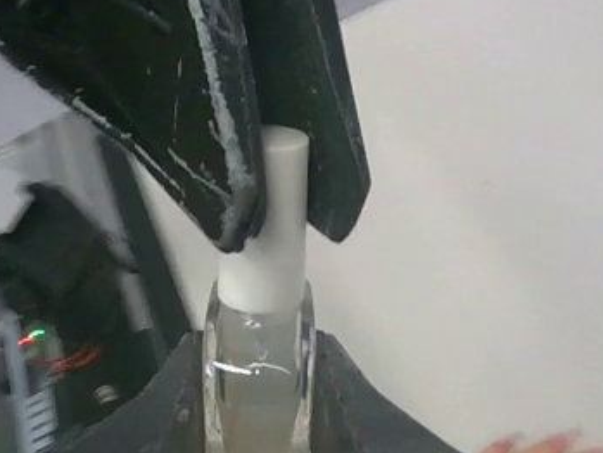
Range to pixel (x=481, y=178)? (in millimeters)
~582 mm
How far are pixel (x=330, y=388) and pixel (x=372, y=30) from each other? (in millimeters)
~690 mm
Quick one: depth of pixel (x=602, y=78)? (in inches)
~24.4 in
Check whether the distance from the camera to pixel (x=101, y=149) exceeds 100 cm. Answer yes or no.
No
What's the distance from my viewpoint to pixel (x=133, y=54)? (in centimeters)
~12.2 cm
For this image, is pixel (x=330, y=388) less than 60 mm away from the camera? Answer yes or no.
No
